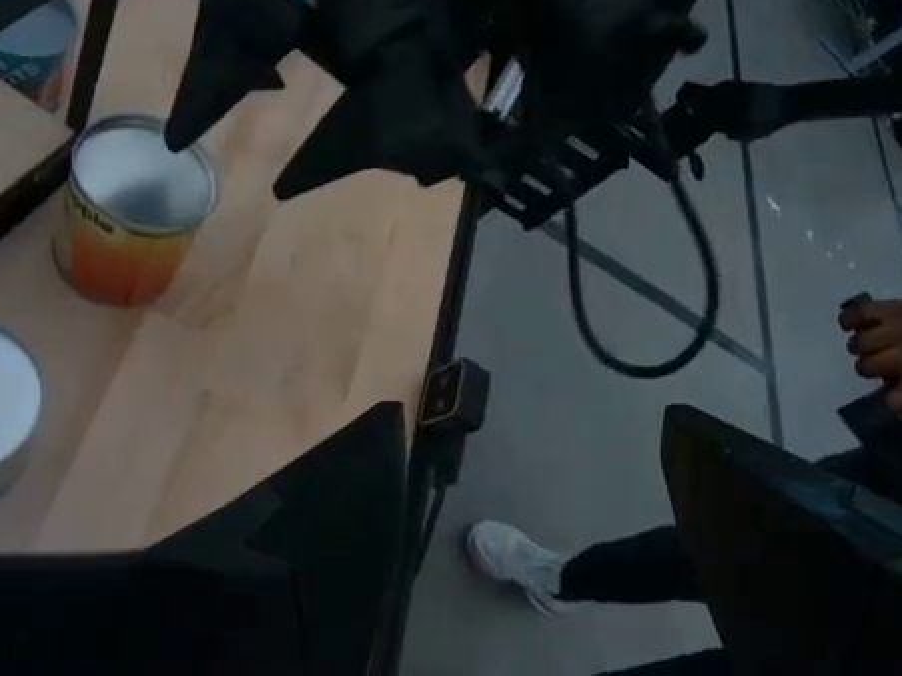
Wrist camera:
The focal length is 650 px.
If the camera turned toward the teal-sided can seen at (24, 54) and badly overshot, from which edge of the view would the teal-sided can seen at (24, 54) leave, left or right?
right
Which half of the picture would contain the teal-sided can seen at (24, 54), left or right, after a flip that keeps the left and right edges where they are?
left
After turning the picture upside down, would the orange-red can seen at (140, 196) end up nearer the bottom edge than the teal-sided can seen at (24, 54)?
no
